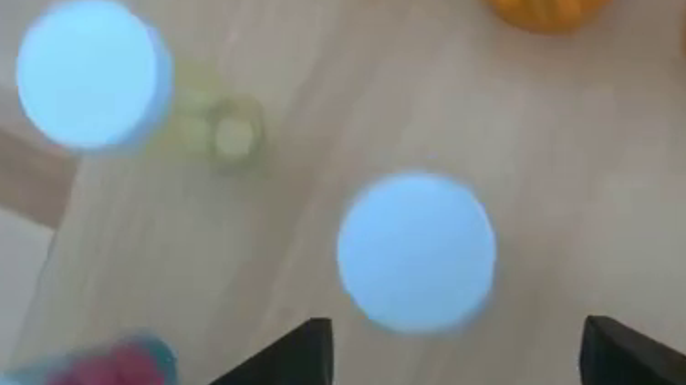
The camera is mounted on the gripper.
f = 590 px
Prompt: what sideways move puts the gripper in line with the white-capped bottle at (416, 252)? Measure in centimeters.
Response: left by 0.8

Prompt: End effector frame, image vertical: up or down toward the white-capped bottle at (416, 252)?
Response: up

